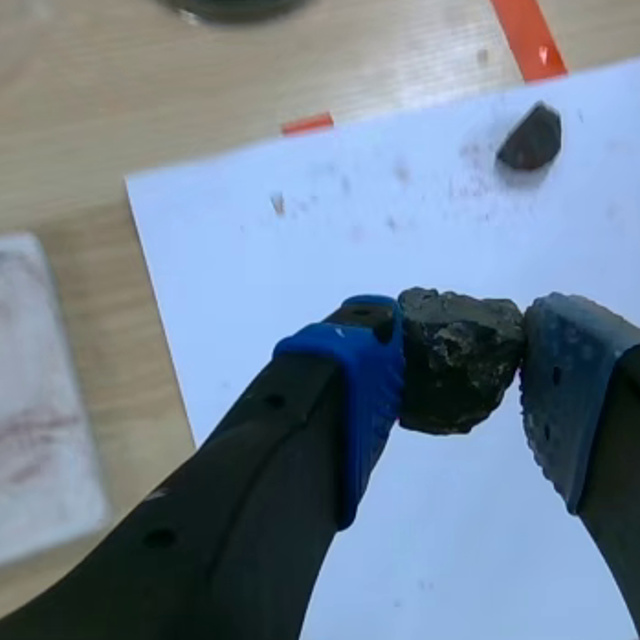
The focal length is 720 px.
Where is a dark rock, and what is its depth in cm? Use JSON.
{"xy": [457, 358], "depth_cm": 14.3}
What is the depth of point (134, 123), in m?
0.266
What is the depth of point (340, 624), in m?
0.231
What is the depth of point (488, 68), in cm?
29.3
